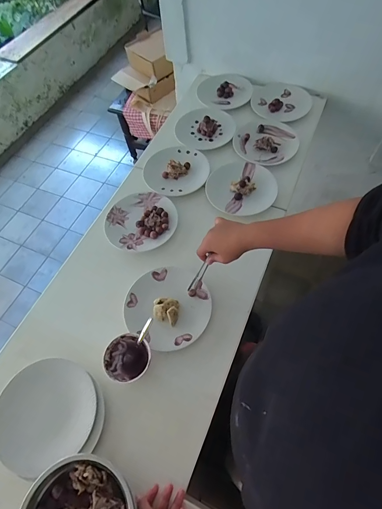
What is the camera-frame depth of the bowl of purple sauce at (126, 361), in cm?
62.5
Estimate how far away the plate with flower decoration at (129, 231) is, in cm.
83.9
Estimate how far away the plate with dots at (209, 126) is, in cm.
103.3
